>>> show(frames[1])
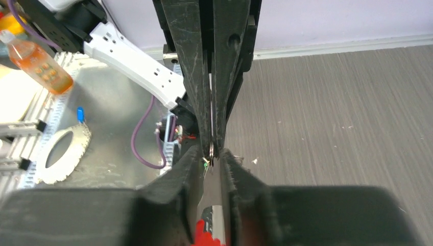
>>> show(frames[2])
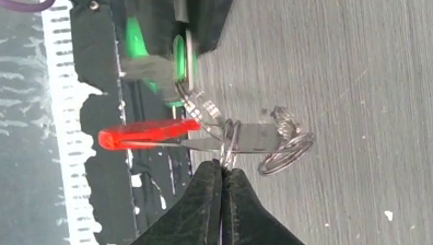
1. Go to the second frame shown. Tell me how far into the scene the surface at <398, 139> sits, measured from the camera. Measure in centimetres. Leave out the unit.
46.2
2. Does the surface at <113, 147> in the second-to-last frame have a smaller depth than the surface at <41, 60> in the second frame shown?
No
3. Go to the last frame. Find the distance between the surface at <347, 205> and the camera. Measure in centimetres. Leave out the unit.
46.9
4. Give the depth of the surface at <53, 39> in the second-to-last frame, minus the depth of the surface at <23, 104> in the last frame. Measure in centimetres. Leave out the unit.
-9.9
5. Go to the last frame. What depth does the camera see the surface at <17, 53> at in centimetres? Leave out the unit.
46.5
